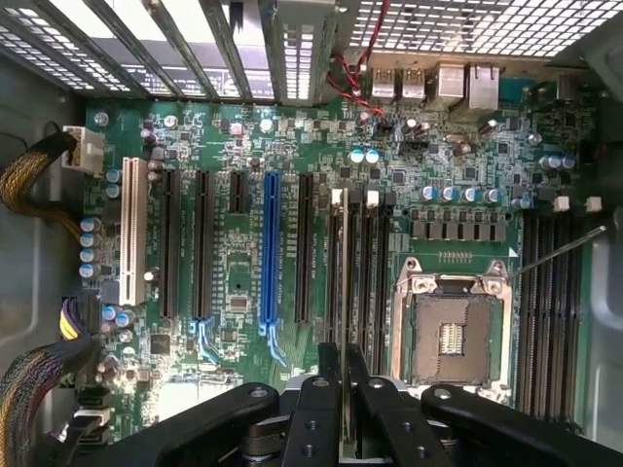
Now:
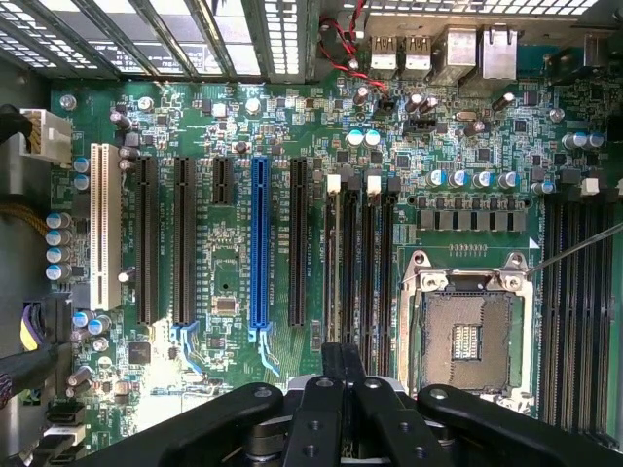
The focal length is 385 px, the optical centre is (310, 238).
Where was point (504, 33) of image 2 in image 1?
[488, 70]
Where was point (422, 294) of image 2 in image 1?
[413, 295]
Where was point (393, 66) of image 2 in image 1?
[391, 94]
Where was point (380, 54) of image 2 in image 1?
[380, 84]
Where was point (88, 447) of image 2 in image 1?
[112, 428]
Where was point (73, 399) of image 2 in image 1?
[100, 385]
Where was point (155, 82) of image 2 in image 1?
[179, 102]
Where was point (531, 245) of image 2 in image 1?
[511, 254]
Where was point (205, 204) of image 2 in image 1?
[222, 212]
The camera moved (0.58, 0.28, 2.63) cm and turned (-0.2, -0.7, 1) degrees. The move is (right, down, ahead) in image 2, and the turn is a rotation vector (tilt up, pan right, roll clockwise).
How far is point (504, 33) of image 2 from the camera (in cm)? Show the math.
Match in image 1: (488, 70)
Lens distortion: small
With the camera's turn undone = (488, 70) rotated by (0.2, 0.7, -1) degrees = (491, 64)
Shift in y = 64 - 33 = 31 px
Pixels from centre = 64 - 238 = -174 px
Depth = (focal length * move down - pixels from centre * move ahead) / shift = (385 * 0.28 - (-174) * 2.63) / 31 = (107.8 - (-457.62)) / 31 = 565.42 / 31 = 18.2 cm
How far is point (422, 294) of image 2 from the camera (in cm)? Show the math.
Match in image 1: (413, 295)
Lens distortion: small
With the camera's turn undone = (413, 295) rotated by (0.2, 0.7, -1) degrees = (419, 292)
Shift in x = 419 - 422 = -3 px, too small to triangulate
Depth by eye ~ 21.4 cm
